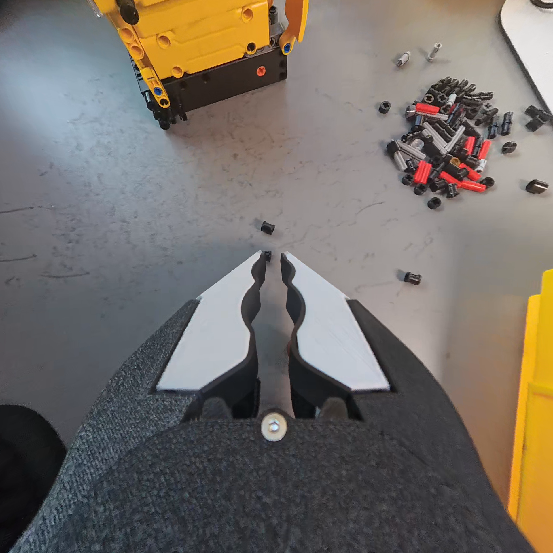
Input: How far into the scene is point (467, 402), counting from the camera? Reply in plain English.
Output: The distance from the camera to point (467, 402) is 14.5 centimeters.
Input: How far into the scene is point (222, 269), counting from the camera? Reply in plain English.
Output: The distance from the camera to point (222, 269) is 16.1 centimeters.
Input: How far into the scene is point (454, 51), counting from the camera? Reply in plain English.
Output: The distance from the camera to point (454, 51) is 18.4 centimeters.
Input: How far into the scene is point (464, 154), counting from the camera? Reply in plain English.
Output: The distance from the camera to point (464, 154) is 16.5 centimeters.
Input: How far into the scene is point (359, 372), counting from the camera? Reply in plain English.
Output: The distance from the camera to point (359, 372) is 6.7 centimeters.
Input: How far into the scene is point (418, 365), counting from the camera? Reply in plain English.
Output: The distance from the camera to point (418, 365) is 6.9 centimeters.
